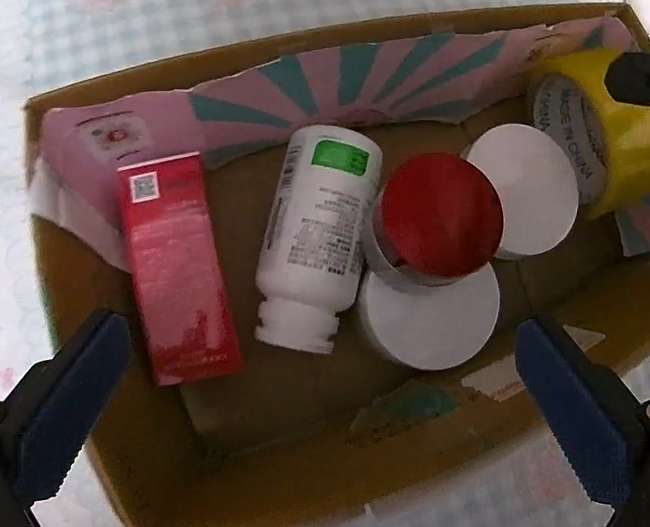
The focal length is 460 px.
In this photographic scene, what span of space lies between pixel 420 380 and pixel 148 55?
9.24 inches

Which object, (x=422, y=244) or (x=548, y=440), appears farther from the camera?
(x=548, y=440)

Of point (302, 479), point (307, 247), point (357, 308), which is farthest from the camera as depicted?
point (357, 308)

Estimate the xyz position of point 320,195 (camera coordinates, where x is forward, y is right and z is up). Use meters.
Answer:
(0.201, -0.002, 0.030)

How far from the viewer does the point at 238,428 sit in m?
0.218

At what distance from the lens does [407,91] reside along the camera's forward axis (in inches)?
8.44

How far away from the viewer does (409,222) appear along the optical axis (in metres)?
0.171

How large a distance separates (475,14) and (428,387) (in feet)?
0.554

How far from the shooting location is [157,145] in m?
0.187

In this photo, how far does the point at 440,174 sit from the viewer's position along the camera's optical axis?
17.5cm

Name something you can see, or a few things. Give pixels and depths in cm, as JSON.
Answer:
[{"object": "red-lidded jar", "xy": [440, 217], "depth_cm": 17.2}, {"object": "cardboard box", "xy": [424, 452], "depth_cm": 15.4}, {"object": "yellow tape roll", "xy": [593, 131], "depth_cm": 20.4}, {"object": "red carton", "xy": [179, 265], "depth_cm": 19.0}, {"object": "white bottle", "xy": [317, 235], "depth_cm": 19.9}]

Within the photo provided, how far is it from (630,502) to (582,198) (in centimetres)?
21.0

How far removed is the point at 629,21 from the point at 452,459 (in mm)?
238

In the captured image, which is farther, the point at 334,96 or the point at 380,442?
the point at 334,96

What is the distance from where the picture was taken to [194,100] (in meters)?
0.163

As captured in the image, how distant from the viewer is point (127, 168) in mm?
190

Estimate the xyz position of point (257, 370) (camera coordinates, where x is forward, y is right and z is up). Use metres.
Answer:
(0.224, -0.033, -0.054)

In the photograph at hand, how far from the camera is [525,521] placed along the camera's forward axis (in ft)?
0.759
